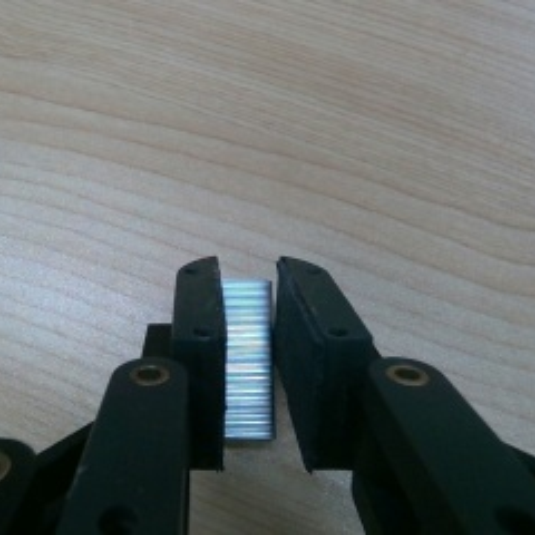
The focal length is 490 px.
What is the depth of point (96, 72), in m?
0.152
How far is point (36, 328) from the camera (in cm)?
12.2
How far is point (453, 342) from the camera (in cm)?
11.7
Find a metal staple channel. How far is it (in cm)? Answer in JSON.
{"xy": [248, 420], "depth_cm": 9.3}
